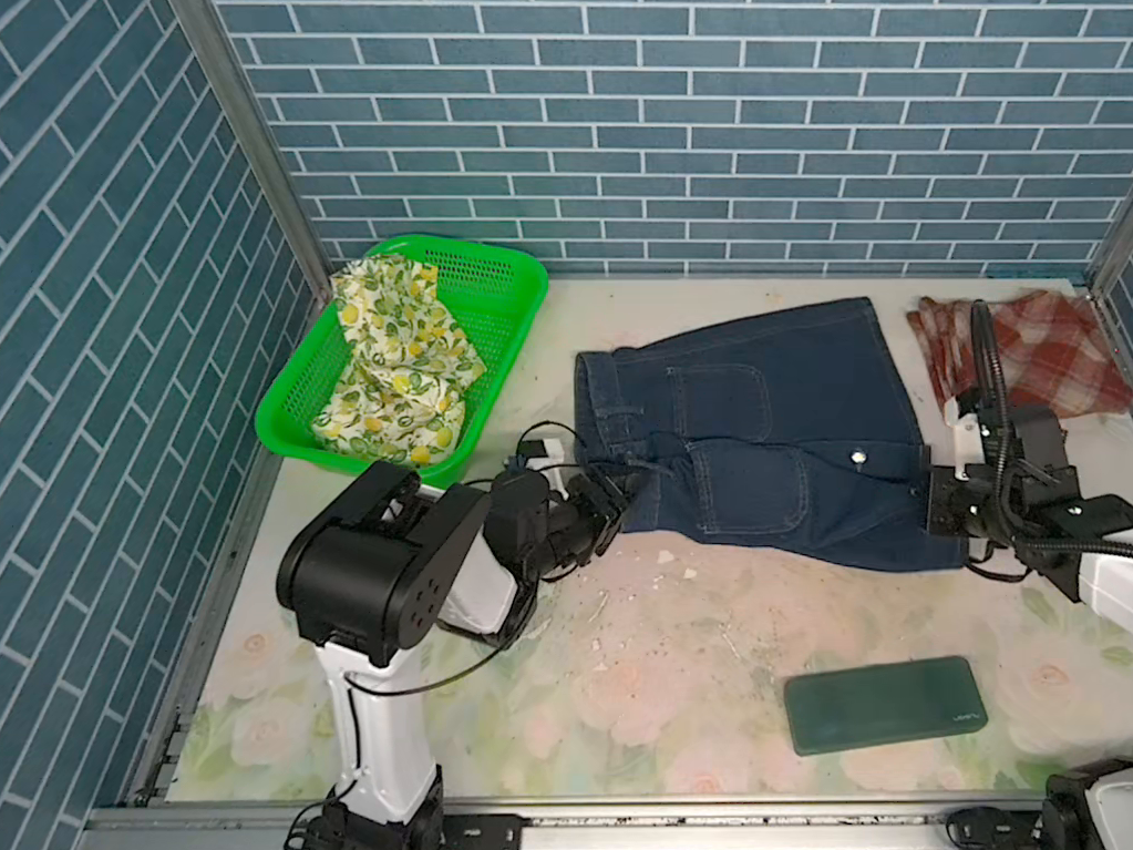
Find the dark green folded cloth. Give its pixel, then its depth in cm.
(900, 702), 84.4 cm
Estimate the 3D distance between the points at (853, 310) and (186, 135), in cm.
88.0
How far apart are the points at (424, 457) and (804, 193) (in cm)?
62.2
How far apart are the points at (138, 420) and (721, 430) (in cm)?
65.3
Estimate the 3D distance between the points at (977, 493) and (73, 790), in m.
0.879
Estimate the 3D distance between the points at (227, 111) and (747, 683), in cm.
92.3
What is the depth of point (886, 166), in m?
1.132
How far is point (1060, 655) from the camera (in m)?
0.892
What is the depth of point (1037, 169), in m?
1.136
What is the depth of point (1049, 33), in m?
0.982
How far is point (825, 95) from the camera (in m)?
1.046
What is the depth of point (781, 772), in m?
0.807
